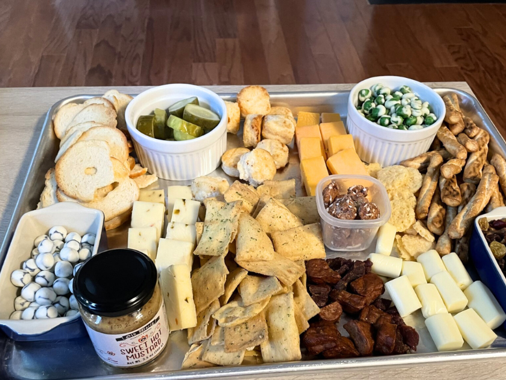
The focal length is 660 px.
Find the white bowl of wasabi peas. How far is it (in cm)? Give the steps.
Location: (383, 119)
Opposite edges: (348, 129), (444, 106)
Apparent span = √((444 − 348)² + (129 − 106)²) = 99 px
Actual span ≈ 10.2 cm
Distance from the camera = focal length × actual span / apparent span = 660 × 10.2 / 99 = 68.0 cm
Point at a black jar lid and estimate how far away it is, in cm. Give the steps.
Location: (115, 282)
Opposite edges: (74, 294), (157, 270)
Apparent span = √((157 − 74)² + (294 − 270)²) = 86 px
Actual span ≈ 6.0 cm
Distance from the camera = focal length × actual span / apparent span = 660 × 6.0 / 86 = 46.0 cm
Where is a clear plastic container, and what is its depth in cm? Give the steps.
Location: (352, 228)
Opposite edges: (339, 251), (365, 175)
Apparent span = √((365 − 339)² + (251 − 175)²) = 80 px
Actual span ≈ 7.4 cm
Distance from the camera = focal length × actual span / apparent span = 660 × 7.4 / 80 = 61.0 cm
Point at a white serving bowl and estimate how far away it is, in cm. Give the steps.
Location: (180, 150)
Opposite edges: (140, 93), (211, 171)
Apparent span = √((211 − 140)² + (171 − 93)²) = 105 px
Actual span ≈ 10.5 cm
Distance from the camera = focal length × actual span / apparent span = 660 × 10.5 / 105 = 66.0 cm
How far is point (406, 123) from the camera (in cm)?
67.8
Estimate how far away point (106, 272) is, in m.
0.461
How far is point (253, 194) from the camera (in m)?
0.623
